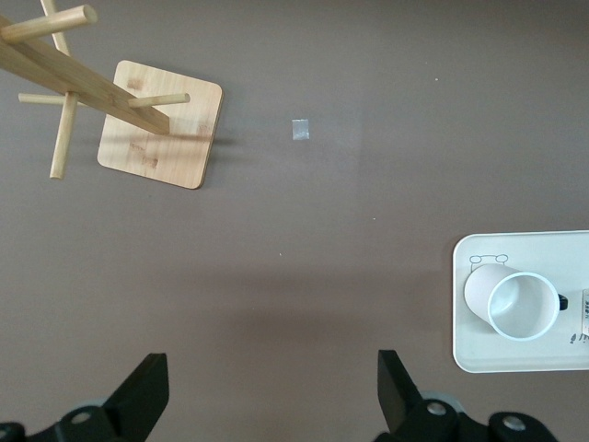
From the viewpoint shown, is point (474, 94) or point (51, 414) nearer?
point (474, 94)

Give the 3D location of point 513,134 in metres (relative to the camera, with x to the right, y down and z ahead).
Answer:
(0.327, -0.136, 0.533)

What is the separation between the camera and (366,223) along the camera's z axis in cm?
54.3

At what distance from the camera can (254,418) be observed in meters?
0.56

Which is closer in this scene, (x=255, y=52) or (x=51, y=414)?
(x=255, y=52)

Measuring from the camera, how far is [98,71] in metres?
0.53

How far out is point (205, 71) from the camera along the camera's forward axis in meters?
0.53

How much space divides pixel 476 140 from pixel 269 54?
336 mm

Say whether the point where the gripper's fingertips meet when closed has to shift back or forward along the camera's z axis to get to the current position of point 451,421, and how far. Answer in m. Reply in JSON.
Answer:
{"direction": "back", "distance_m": 0.065}

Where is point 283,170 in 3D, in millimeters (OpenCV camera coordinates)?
(-20, -82, 538)

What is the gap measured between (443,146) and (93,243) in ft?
1.82

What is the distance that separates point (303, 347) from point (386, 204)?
256 mm

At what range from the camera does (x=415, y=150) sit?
0.54 metres

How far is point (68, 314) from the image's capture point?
0.55 m

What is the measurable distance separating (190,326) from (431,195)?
0.42m

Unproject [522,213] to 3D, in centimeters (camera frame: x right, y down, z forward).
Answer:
(34.5, -1.8, 54.2)

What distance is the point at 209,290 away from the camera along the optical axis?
1.808ft

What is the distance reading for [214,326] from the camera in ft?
1.82

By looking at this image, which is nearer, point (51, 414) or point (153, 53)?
point (153, 53)

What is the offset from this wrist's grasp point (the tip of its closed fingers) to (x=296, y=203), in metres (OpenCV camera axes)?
(0.009, -0.095, 0.377)

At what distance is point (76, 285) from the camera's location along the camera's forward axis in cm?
55.1

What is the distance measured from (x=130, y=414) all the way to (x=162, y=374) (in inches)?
1.13

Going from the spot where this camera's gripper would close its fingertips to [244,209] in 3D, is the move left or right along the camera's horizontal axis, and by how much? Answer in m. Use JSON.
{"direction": "left", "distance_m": 0.070}

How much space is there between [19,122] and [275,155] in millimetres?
391

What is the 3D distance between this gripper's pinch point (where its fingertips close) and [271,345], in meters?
0.41
